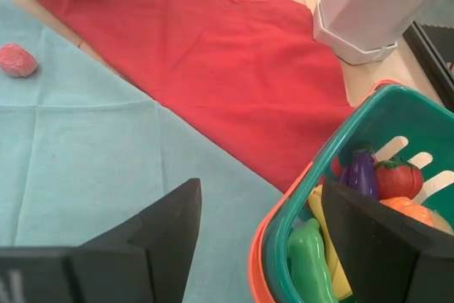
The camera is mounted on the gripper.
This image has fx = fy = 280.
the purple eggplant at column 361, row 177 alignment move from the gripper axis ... 10.7 cm to the right, 5.7 cm down
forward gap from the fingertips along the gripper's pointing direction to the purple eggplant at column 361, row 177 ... 13.6 cm
